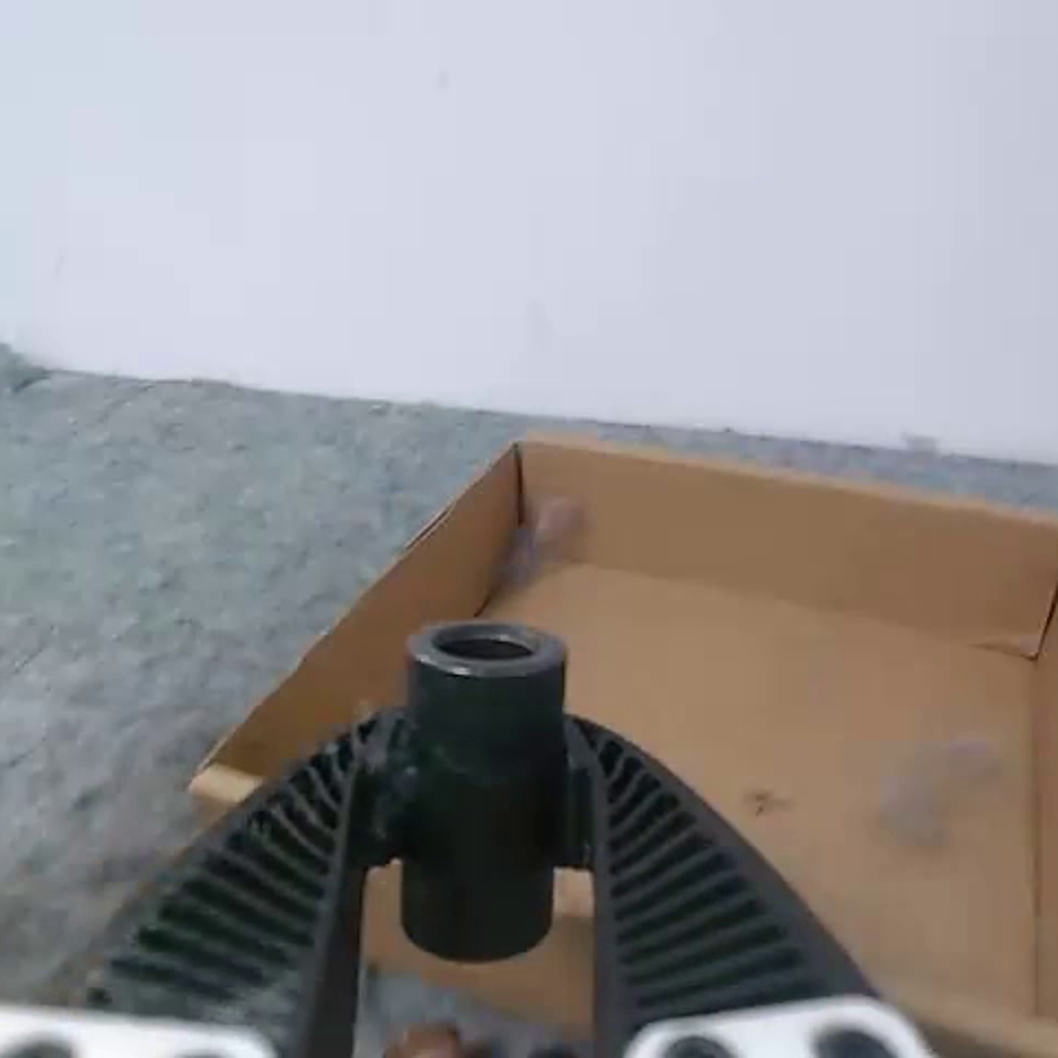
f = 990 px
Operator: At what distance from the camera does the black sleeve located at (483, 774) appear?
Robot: ~4.3 inches.
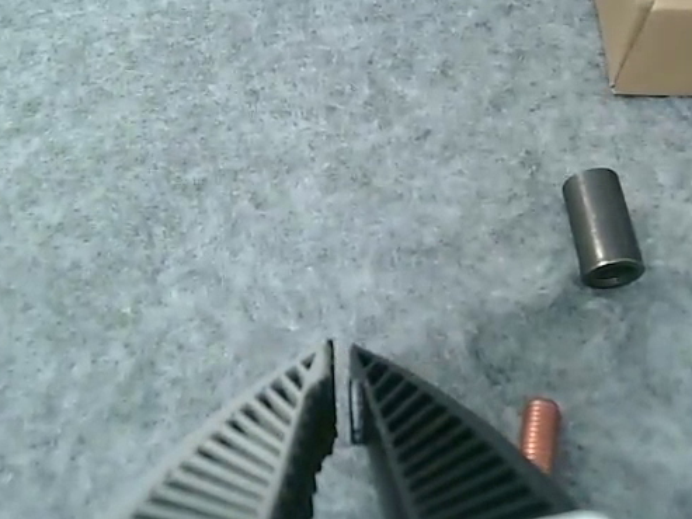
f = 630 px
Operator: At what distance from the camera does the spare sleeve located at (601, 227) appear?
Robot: ~6.8 inches.
